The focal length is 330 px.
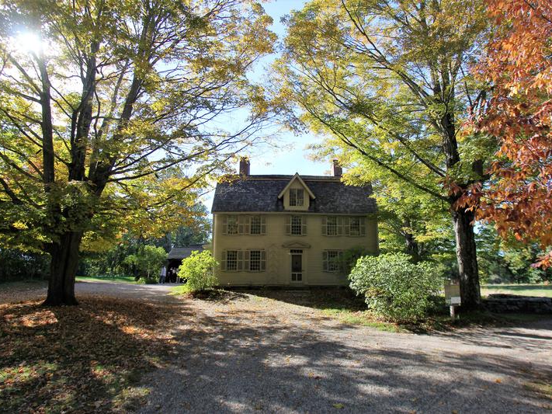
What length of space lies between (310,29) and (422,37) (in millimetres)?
3505

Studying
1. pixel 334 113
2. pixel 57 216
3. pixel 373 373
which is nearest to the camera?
pixel 373 373

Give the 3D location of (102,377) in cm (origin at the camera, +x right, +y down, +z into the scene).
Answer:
(-285, 280, 559)

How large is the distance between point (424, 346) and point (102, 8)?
11891mm

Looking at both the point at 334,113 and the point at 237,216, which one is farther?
the point at 237,216

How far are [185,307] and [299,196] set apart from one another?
11508mm

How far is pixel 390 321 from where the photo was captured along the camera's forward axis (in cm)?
1113

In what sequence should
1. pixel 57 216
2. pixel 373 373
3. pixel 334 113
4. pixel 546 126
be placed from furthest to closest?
pixel 334 113
pixel 57 216
pixel 373 373
pixel 546 126

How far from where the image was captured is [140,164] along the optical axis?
11.4 m

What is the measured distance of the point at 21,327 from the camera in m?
8.19

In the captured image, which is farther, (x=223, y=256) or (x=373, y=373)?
(x=223, y=256)

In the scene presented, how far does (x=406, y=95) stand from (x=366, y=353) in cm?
1066

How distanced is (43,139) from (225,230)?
12.6 meters

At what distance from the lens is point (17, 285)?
19.8 m

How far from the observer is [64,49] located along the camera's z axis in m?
10.8

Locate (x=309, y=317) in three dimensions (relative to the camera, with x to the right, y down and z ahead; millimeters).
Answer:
(1259, 4114, 12324)

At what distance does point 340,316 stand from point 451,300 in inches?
156

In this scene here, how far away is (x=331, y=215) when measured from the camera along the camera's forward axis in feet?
73.1

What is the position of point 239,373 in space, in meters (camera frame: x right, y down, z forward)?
(-0.64, 2.93, 5.88)

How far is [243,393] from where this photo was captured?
502 centimetres

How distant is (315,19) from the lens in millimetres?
11017

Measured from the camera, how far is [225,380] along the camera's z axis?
5.52m
